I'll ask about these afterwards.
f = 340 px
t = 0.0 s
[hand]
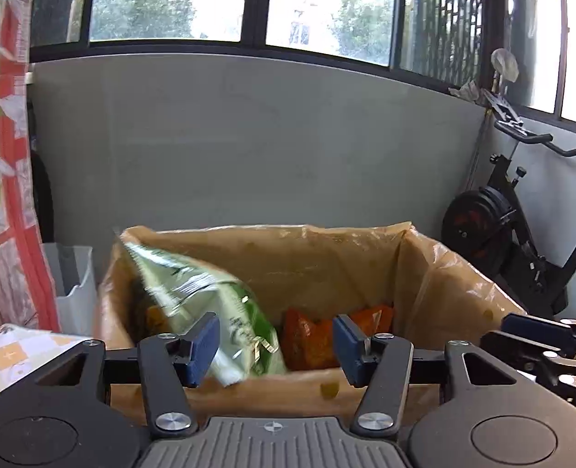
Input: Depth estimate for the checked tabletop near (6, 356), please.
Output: Roughly 0.35 metres.
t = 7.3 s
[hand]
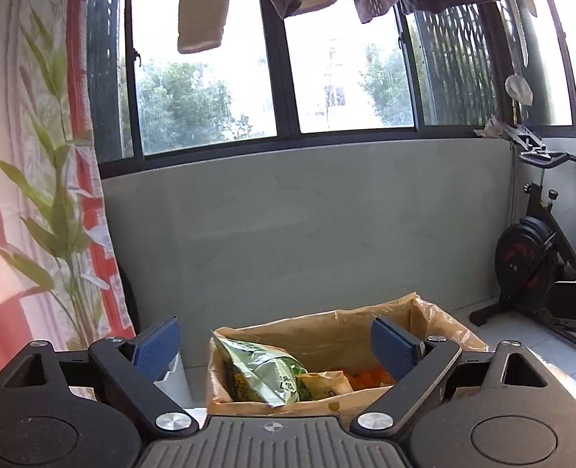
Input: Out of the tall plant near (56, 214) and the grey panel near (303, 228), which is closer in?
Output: The tall plant.
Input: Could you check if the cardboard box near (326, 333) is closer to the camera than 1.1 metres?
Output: Yes.
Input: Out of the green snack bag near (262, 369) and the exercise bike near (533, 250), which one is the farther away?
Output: The exercise bike.
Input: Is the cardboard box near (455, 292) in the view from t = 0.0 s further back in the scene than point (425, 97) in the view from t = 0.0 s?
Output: No.
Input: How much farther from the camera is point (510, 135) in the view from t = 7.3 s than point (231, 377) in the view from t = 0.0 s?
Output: 1.23 metres.
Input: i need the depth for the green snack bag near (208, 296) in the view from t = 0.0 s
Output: Roughly 0.19 metres.
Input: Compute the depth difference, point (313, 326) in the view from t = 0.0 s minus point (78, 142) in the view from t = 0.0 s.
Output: Roughly -0.77 metres.
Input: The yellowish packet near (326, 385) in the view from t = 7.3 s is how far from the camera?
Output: Roughly 0.35 metres.
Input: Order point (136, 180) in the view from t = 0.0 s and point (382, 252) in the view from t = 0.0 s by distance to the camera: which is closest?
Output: Point (382, 252) in the view from t = 0.0 s.
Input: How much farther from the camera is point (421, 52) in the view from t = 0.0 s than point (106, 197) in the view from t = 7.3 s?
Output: 0.25 metres.
